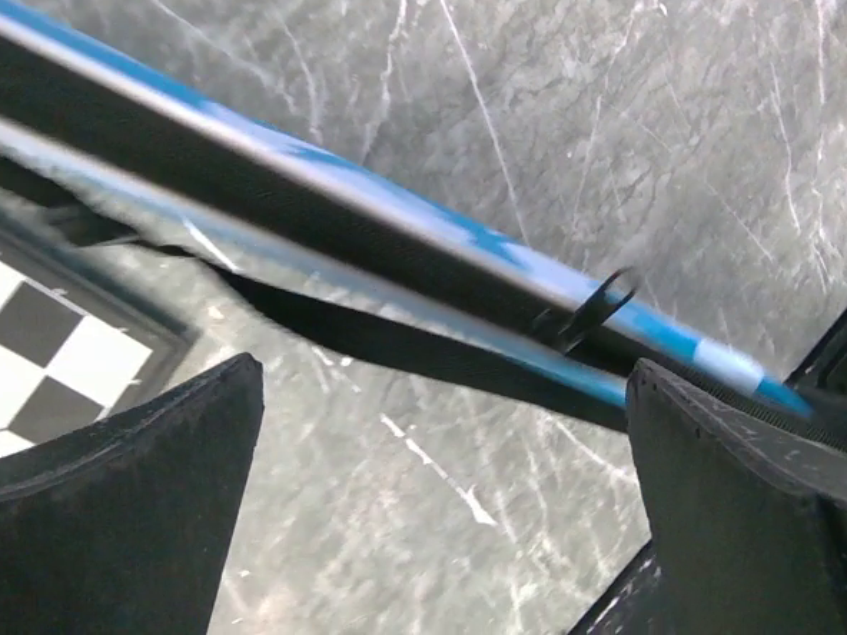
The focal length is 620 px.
**Question:** Looking down the gripper's axis, how far ahead of the tips is the chessboard at (15, 352)? I need it in centimeters. Round it.
**Answer:** 9 centimetres

**Question:** Give the lateral move that would center the gripper on the chessboard at (15, 352). I need it in centimeters. Round it.
**Answer:** 23 centimetres left

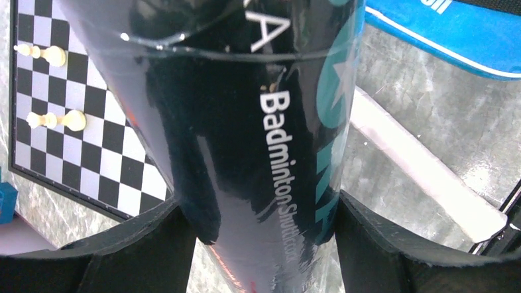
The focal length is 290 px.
**Question:** Looking down the gripper's axis, how far ahead of the tips is the chessboard at (90, 164)? I need it in centimeters. Round it.
**Answer:** 14 centimetres

**Question:** Give the lateral move that would center the gripper on the chessboard at (90, 164). I need it in centimeters. Round it.
**Answer:** 24 centimetres left

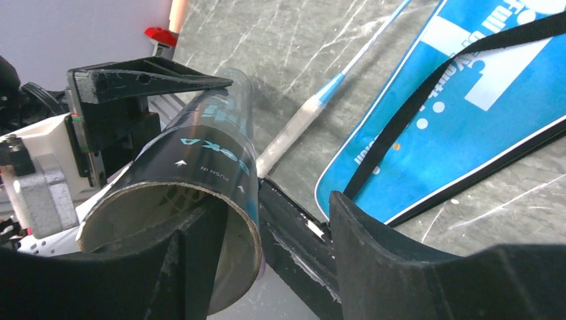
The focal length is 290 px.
**Question:** Looking down the gripper's axis, how far ahead of the tips is the blue bag at (439, 135)? I need it in centimeters. Round it.
**Answer:** 14 centimetres

**Question:** Give the lateral move that would center the gripper on the blue bag at (439, 135). I need it in centimeters. Round it.
**Answer:** 17 centimetres right

